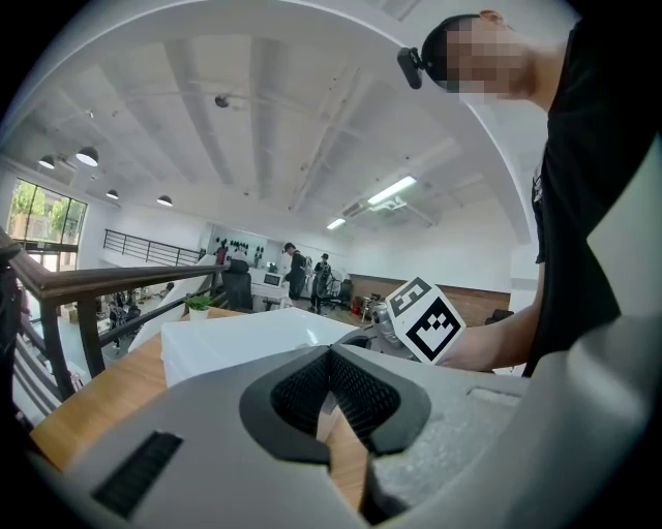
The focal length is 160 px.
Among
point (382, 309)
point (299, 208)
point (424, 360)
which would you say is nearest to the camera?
point (424, 360)

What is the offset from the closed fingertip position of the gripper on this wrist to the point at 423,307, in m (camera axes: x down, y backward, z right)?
(-0.013, -0.025, 0.080)

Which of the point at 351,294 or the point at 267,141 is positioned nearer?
the point at 267,141

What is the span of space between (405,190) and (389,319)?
366.7 cm

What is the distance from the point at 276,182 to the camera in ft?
14.147

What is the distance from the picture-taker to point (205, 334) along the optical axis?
9.57 inches

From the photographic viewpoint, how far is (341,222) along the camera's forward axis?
4.898 m

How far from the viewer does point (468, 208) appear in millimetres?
2579

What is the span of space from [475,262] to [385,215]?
2629mm

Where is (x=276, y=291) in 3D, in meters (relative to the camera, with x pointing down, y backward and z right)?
(0.444, -2.521, -0.921)

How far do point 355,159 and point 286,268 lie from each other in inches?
167.39

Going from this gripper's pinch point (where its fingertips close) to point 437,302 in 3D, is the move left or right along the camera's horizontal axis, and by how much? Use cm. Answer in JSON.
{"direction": "right", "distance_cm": 9.6}

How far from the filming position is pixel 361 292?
17.554ft

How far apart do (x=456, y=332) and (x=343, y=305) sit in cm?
585.3

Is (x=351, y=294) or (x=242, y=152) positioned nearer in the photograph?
(x=242, y=152)

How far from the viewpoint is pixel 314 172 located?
3263 millimetres

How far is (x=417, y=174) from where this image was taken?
243.9 cm

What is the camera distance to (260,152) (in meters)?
3.024

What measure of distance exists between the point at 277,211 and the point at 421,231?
4767 mm

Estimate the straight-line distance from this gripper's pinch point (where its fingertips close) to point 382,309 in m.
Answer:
0.107

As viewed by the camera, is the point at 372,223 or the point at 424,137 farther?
the point at 372,223

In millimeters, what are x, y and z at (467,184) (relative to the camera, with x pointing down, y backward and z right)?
(-1494, -2148, 2483)

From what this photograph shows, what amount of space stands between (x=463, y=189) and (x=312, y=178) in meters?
3.301

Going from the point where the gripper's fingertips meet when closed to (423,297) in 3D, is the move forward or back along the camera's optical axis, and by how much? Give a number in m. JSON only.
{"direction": "forward", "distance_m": 0.035}

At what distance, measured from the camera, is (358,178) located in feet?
11.087

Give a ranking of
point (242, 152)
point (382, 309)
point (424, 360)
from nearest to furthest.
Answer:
1. point (424, 360)
2. point (382, 309)
3. point (242, 152)

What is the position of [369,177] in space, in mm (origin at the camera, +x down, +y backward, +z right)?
(-2025, -3245, 870)
